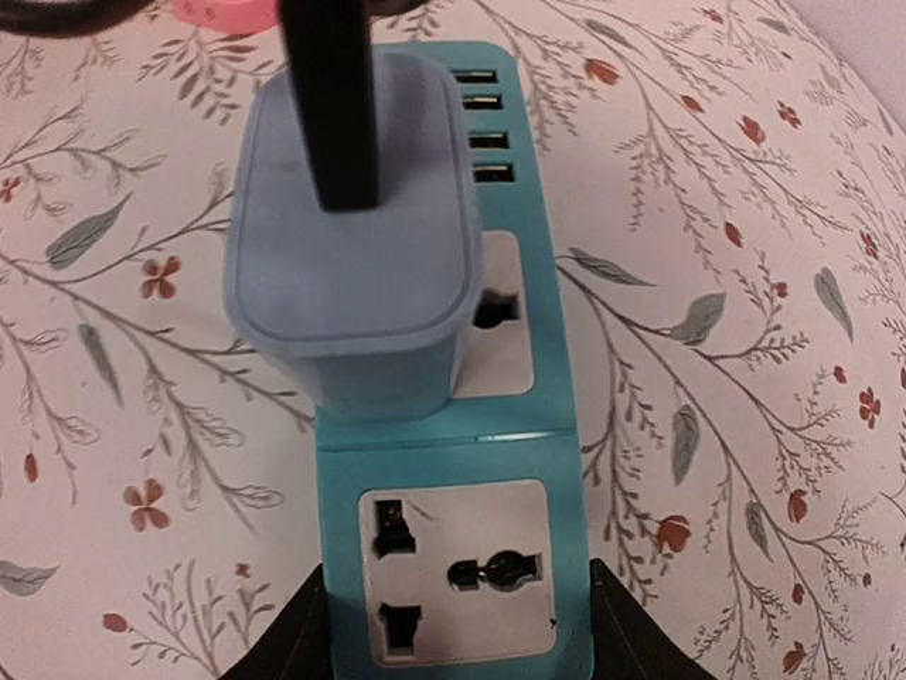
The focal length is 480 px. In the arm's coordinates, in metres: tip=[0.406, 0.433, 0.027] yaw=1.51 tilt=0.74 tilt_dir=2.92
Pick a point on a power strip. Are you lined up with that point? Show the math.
Power strip: at (507, 439)
Where the gripper would land, going straight down: (460, 586)
Error right in the picture ≈ 0.005 m
Error up in the picture ≈ 0.030 m
Picture right, in the arm's axes = (cos(yaw), sin(yaw)) = (cos(1.51), sin(1.51)) = (0.061, 0.998)
Picture up, in the arm's axes = (-sin(yaw), cos(yaw)) = (-0.998, 0.061)
Move = error right * picture right + error up * picture up = 0.005 * (0.061, 0.998) + 0.030 * (-0.998, 0.061) = (-0.030, 0.007) m
Target = tip + move = (0.406, 0.433) + (-0.030, 0.007) = (0.376, 0.440) m
Length of the move = sqrt((-0.030)^2 + 0.007^2) = 0.031 m
Lined up (within 0.02 m)? 0.031 >= 0.02, so no
